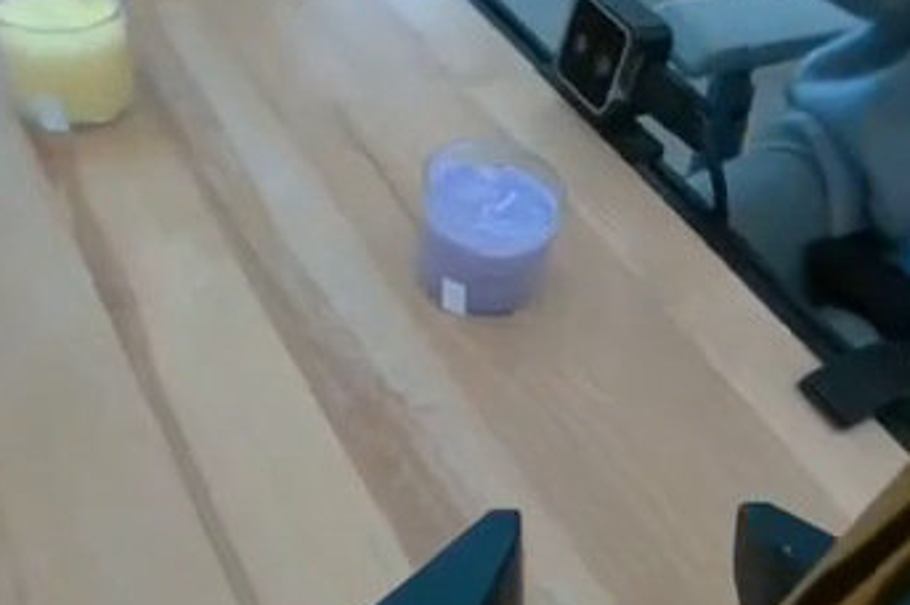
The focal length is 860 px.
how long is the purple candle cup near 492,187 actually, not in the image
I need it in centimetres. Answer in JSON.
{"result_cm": 6.5}
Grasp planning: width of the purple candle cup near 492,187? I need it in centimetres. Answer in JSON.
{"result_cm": 4.5}
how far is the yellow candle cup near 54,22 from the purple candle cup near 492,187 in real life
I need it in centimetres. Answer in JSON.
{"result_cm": 17.5}
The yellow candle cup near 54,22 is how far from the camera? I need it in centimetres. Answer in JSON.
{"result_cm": 31.7}
